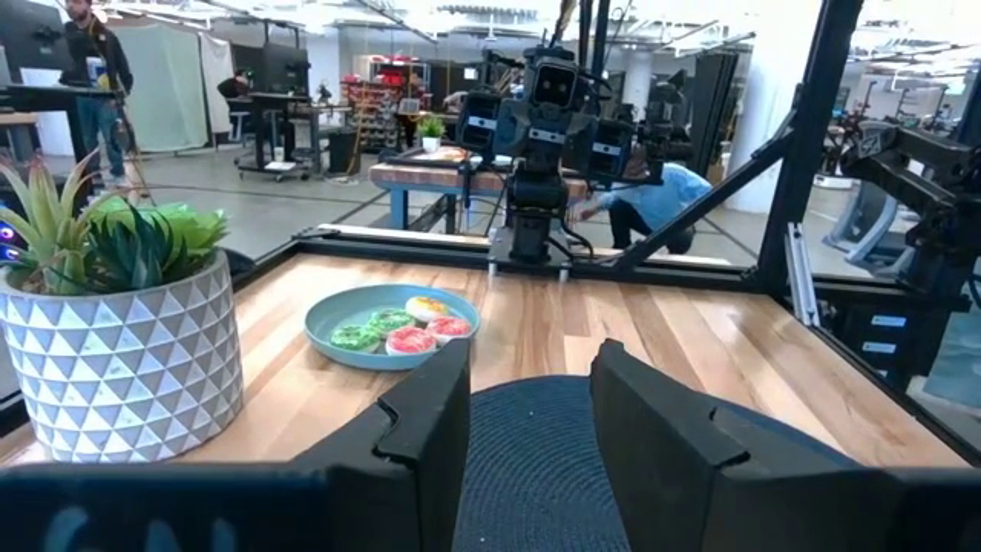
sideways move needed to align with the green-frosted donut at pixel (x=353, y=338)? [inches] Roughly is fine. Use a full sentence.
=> The lateral move that lines the hand up with the green-frosted donut at pixel (x=353, y=338) is 6 inches left.
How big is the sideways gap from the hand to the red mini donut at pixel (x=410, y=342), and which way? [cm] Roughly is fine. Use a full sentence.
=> The lateral offset of the red mini donut at pixel (x=410, y=342) from the gripper fingertips is 9 centimetres left.
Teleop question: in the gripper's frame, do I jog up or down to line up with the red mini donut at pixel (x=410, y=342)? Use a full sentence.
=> In the gripper's frame, the vertical direction toward the red mini donut at pixel (x=410, y=342) is down.
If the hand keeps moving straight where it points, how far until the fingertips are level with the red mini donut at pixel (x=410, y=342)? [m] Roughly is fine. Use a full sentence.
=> Counting only the direction the gripper points, the red mini donut at pixel (x=410, y=342) is ahead of the jaw tips by 0.35 metres.
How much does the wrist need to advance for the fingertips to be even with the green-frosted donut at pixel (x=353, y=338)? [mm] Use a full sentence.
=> Projected onto the approach axis, the distance from the fingertips to the green-frosted donut at pixel (x=353, y=338) comes to 351 millimetres.
